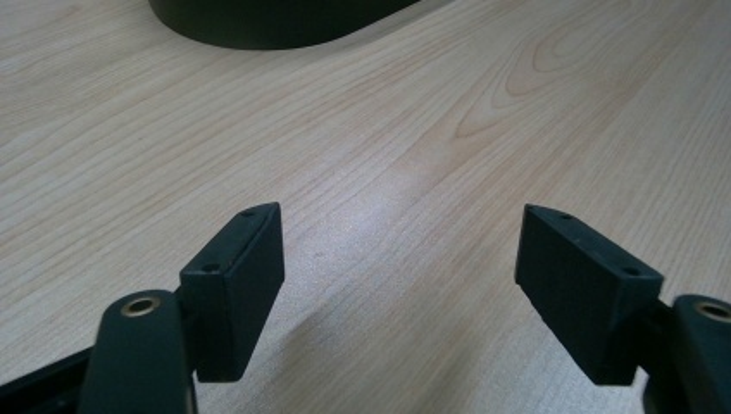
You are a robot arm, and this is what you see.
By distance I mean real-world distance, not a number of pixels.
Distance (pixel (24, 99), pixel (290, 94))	11.9 cm.
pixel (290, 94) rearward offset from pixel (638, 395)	8.3 cm.
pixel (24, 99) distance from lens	16.8 cm.
